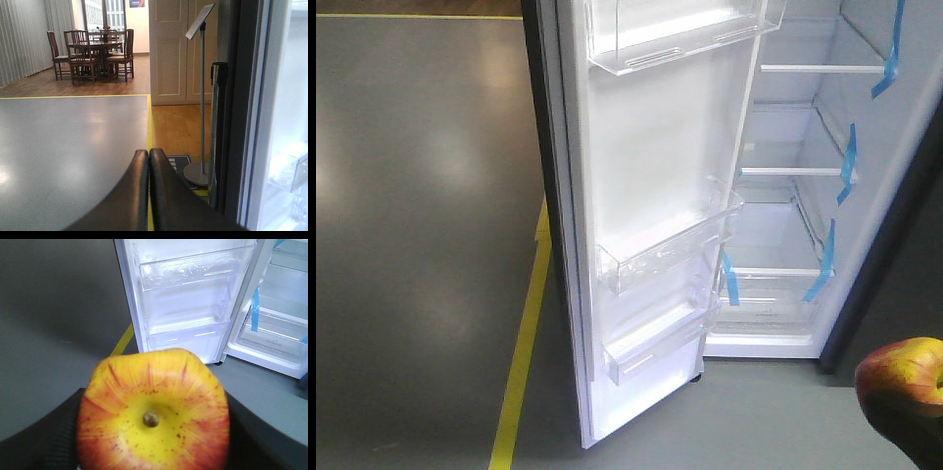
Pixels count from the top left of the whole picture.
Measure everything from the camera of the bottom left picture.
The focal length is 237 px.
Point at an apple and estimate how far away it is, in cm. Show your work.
Pixel: (153, 403)
Opposite edges: (80, 409), (228, 409)
Span in pixels = 228 − 80 = 148 px
Physical span ≈ 5.9 cm
Distance from the camera = focal length × physical span ÷ span in pixels = 237 × 5.9 ÷ 148 = 9.4 cm
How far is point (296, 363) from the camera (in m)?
1.103
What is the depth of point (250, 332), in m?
1.093
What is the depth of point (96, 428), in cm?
9.4
